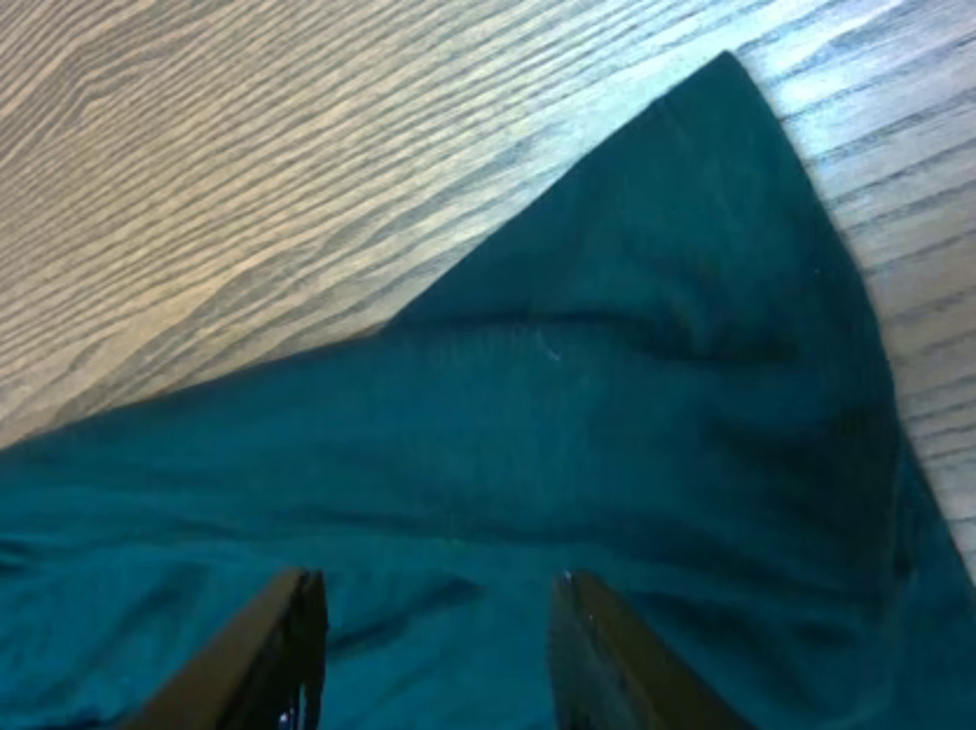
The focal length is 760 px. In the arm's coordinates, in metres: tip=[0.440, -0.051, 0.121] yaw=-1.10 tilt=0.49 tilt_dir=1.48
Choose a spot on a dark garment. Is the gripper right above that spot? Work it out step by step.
Dark garment: pixel (614, 412)
Where the gripper would land: (620, 389)
Offset right in the image ≈ -0.001 m
Offset up in the image ≈ -0.006 m
Image right, in the arm's axes = (cos(yaw), sin(yaw)) = (cos(-1.10), sin(-1.10)) = (0.454, -0.891)
Image up, in the arm's axes = (-sin(yaw), cos(yaw)) = (0.891, 0.454)
Move = offset right × image right + offset up × image up = -0.001 × (0.454, -0.891) + (-0.006) × (0.891, 0.454) = (-0.006, -0.002) m
New position = tip + move = (0.440, -0.051) + (-0.006, -0.002) = (0.434, -0.053) m
Length of the move = √((-0.006)² + (-0.002)²) = 0.006 m
Lined up (within 0.02 m)? 0.006 < 0.02, so yes
